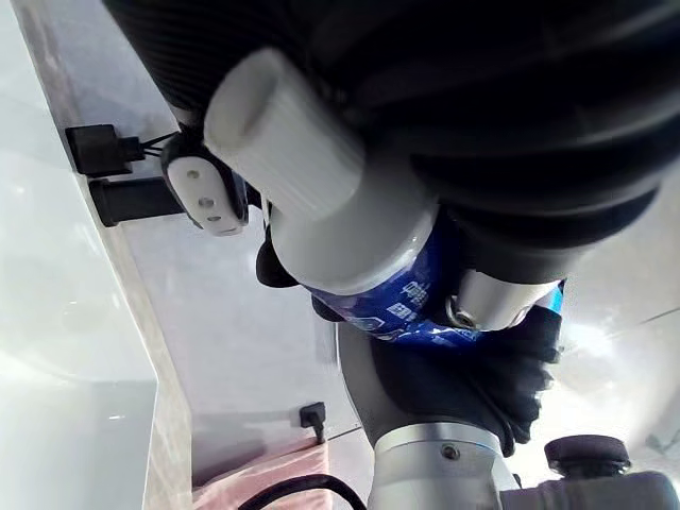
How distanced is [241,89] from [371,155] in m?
0.025

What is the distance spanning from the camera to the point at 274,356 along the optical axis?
0.553 metres

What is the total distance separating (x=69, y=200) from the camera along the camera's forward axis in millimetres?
268

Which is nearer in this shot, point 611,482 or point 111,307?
point 611,482

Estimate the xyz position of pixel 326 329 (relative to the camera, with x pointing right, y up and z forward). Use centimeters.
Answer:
(-3.8, -11.9, 57.9)

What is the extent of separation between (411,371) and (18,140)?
327 mm

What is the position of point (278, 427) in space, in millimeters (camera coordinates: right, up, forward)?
(-135, -321, 630)

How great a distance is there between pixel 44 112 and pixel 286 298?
34.8cm

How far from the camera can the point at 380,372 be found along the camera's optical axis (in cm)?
17.5

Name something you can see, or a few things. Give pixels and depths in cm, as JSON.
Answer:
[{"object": "white cap", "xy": [309, 158], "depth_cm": 5.6}]

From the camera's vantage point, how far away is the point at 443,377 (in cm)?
17.3

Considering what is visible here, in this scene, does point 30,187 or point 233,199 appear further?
point 30,187

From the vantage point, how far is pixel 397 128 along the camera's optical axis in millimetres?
58

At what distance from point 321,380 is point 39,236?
486 millimetres

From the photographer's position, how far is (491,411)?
17.4 centimetres

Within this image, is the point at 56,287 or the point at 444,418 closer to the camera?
the point at 444,418

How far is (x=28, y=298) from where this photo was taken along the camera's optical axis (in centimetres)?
27.2

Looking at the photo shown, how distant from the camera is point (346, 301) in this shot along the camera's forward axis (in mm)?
83
